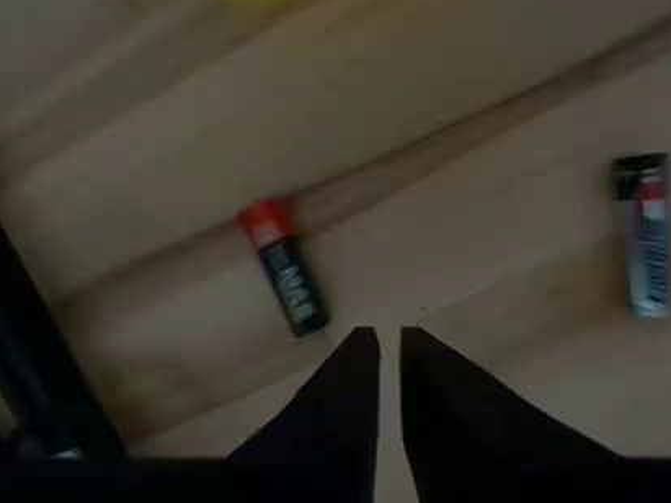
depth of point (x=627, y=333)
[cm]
Its depth is about 17.2 cm.
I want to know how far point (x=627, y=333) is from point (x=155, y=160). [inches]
Somewhere around 6.9 in.
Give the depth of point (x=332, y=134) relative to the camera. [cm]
About 18.2 cm.
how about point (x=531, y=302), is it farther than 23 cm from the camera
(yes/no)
no
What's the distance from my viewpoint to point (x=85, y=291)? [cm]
About 20.6 cm from the camera.
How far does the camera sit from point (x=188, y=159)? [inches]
Roughly 7.6 in.
